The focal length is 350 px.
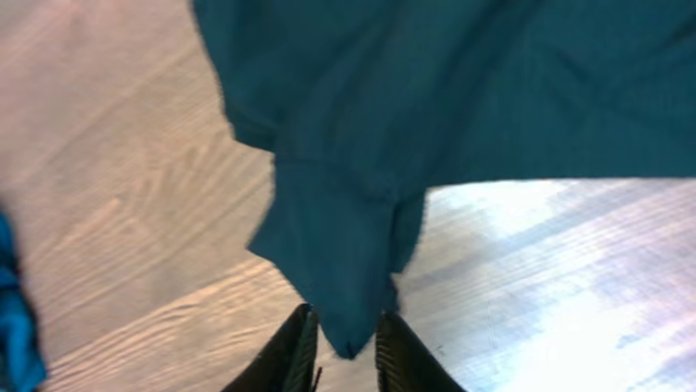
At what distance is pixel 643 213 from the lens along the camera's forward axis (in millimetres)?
238

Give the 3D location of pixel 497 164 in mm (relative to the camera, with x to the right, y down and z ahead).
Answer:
(107, -23, 255)

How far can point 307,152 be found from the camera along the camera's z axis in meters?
0.283

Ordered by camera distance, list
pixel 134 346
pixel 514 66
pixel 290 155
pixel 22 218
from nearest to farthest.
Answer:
pixel 514 66, pixel 290 155, pixel 134 346, pixel 22 218

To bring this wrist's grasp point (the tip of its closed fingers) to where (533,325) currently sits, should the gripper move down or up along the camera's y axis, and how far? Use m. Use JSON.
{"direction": "down", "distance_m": 0.059}

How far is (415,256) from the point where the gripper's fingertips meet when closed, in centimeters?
19.0

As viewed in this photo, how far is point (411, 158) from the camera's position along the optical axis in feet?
0.870

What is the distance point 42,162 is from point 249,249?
27.6 centimetres

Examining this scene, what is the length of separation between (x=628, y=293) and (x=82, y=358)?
493mm

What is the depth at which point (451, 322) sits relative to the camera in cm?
26.8

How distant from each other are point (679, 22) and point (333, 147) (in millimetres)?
245

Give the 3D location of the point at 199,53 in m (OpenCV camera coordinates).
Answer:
(-0.144, -0.137, 0.338)

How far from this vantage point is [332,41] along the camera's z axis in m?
0.289

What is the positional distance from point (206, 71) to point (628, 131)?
1.138 feet

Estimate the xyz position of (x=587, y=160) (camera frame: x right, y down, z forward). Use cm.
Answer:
(16.3, -2.5, 24.0)

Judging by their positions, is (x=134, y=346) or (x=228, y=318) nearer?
(x=228, y=318)

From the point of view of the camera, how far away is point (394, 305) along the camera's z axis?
0.280 metres

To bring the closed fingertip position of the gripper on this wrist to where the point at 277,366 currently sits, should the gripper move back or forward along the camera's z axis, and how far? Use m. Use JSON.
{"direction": "back", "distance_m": 0.033}

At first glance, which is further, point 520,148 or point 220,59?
point 220,59

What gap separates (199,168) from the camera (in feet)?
1.094

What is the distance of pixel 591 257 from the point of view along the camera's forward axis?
0.245 meters

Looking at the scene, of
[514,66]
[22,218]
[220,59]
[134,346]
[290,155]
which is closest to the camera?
[514,66]

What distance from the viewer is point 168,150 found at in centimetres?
34.4

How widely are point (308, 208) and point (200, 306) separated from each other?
0.486ft

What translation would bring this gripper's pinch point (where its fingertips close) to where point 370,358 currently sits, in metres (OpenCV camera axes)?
(0.018, 0.096, 0.188)

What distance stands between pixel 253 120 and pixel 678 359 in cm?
35.3

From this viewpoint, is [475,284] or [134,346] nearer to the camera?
[475,284]
